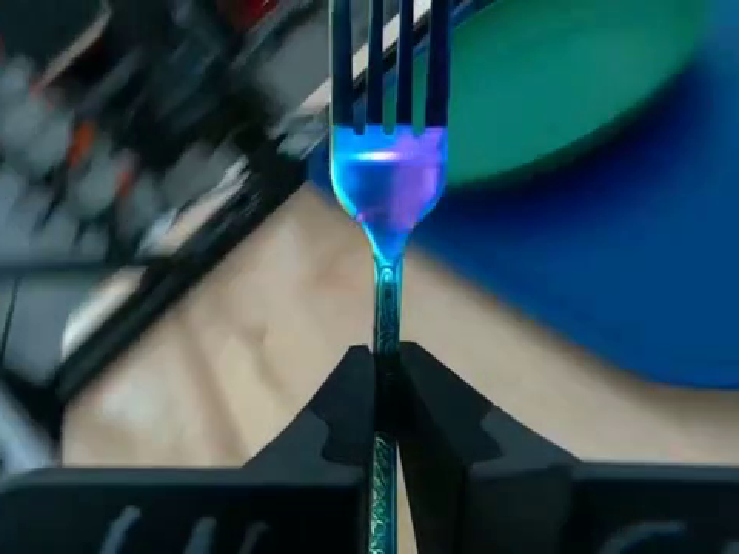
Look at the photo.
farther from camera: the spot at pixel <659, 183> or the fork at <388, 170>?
The spot at pixel <659, 183>, it's more distant.
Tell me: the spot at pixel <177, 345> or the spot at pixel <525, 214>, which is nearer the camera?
Pretty sure it's the spot at pixel <525, 214>.
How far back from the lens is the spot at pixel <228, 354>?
0.423 m or so.
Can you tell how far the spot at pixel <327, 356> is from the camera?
It's roughly 0.361 m from the lens.
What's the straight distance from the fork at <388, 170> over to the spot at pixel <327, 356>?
Roughly 0.275 m.
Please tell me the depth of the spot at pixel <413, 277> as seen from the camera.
The spot at pixel <413, 277> sits about 0.365 m away.
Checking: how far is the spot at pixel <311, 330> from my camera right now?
About 0.387 m.
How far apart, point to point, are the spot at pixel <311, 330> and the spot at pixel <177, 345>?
That's roughly 0.172 m.
